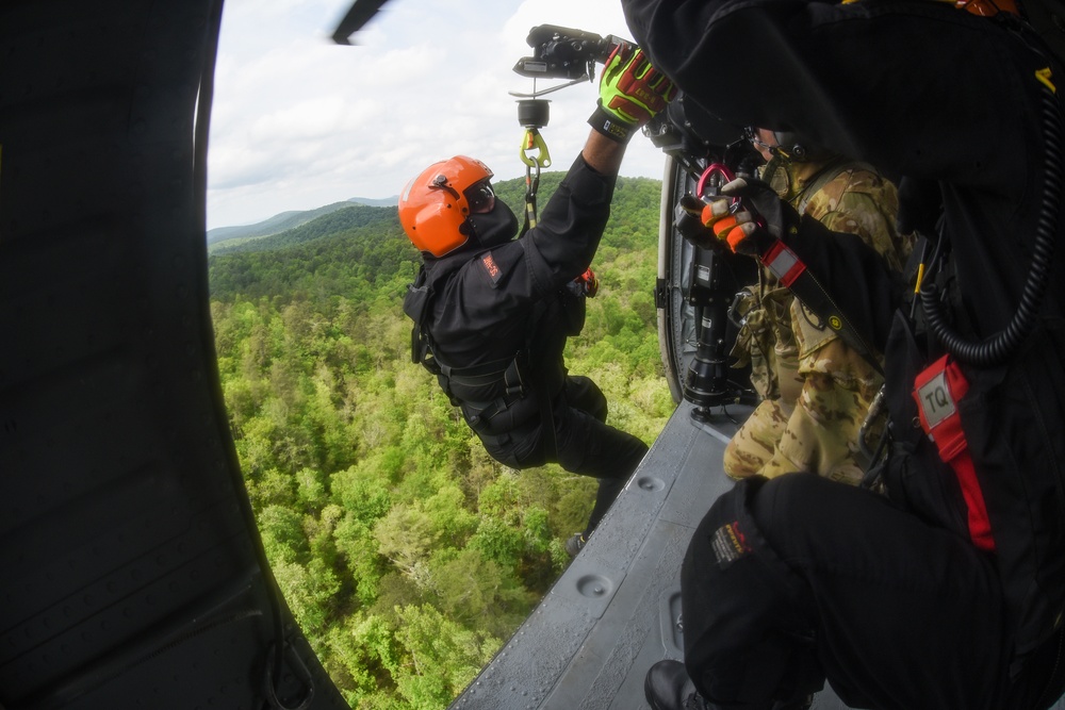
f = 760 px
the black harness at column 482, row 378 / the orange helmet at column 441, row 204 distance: 509 mm.
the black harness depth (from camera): 2221 mm.
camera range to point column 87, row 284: 733 mm.
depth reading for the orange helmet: 2072 mm.
